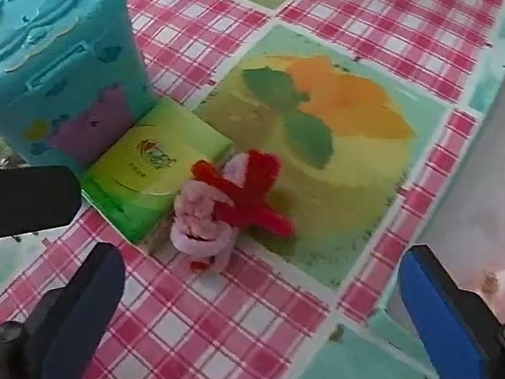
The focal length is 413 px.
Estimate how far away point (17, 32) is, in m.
0.138
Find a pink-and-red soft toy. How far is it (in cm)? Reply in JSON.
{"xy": [224, 209], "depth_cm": 16.1}
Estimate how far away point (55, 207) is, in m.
0.110
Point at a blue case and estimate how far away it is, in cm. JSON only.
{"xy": [50, 72], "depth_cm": 13.7}
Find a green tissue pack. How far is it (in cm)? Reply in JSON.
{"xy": [154, 175], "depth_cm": 17.3}
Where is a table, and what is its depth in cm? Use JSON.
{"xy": [224, 333], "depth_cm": 15.5}
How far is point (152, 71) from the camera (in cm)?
23.9
